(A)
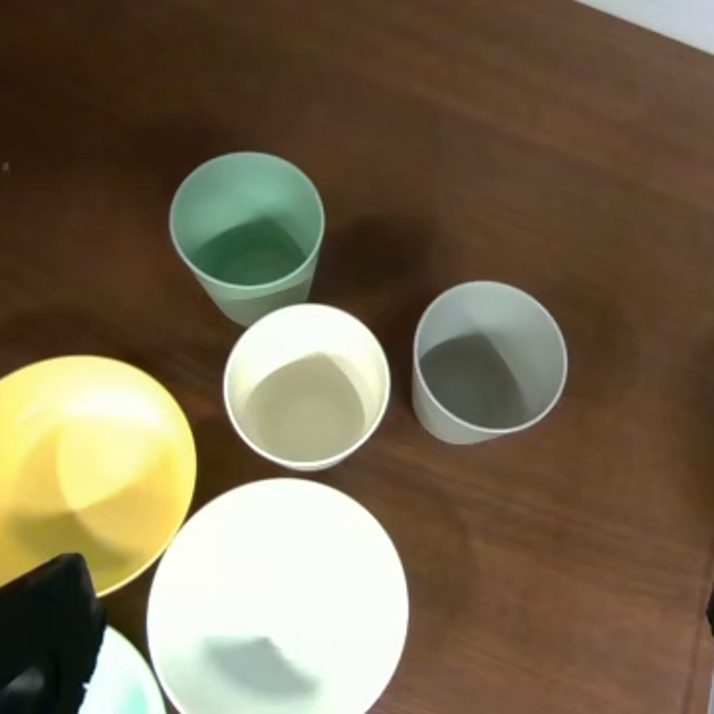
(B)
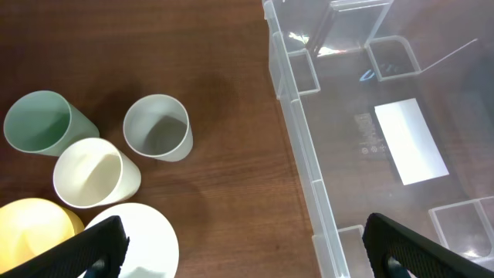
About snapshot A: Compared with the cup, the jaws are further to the left in the image.
